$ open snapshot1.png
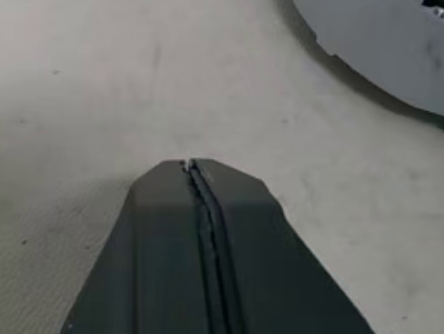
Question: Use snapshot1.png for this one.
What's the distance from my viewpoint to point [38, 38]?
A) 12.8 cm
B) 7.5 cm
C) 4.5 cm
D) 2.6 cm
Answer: A)

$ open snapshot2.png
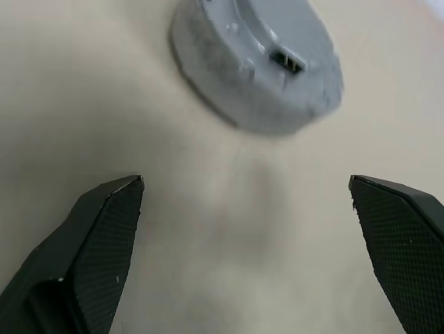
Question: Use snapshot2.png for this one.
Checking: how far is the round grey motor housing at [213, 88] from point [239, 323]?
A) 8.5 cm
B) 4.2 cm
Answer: A)

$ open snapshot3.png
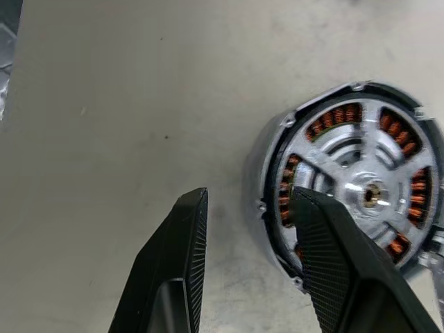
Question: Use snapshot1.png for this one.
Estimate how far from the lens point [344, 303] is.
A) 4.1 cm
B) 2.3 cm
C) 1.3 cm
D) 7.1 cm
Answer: D)

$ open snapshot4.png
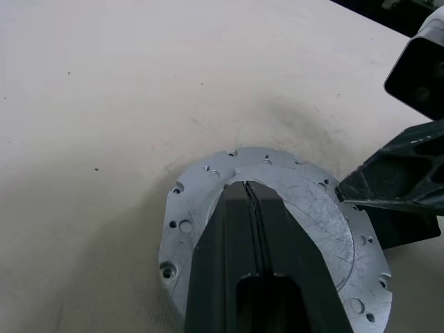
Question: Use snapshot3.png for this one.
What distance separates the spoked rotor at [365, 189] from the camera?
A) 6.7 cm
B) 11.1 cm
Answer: B)

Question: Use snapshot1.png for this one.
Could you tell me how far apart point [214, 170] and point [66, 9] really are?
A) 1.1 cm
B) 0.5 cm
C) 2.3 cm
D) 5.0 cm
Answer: D)

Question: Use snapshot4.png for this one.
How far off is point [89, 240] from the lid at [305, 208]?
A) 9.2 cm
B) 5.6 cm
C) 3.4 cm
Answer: A)

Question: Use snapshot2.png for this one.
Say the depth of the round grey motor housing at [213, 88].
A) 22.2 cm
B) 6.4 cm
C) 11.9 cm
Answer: C)

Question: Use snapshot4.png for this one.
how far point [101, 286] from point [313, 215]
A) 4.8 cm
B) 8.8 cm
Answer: B)

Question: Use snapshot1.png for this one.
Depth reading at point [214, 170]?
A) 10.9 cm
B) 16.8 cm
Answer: A)

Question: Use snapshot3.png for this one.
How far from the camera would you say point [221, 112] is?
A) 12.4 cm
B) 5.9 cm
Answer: A)

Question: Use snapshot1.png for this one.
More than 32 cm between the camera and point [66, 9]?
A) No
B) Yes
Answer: A)

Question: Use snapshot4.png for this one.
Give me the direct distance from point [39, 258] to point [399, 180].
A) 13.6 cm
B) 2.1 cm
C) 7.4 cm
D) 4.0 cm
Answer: A)

